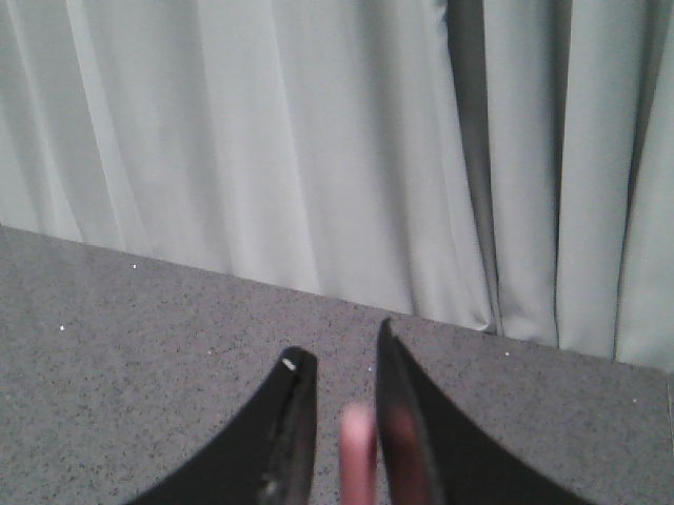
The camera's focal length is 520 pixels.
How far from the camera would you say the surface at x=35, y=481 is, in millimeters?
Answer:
Around 395 millimeters.
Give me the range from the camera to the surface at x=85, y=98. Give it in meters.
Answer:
Around 0.663 meters.
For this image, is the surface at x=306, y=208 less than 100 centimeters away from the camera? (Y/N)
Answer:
Y.
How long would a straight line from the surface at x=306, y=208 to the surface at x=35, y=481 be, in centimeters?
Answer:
Around 34.4 centimeters.
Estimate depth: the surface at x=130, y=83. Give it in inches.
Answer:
Around 24.1 inches.
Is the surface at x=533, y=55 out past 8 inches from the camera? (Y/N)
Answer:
Y.
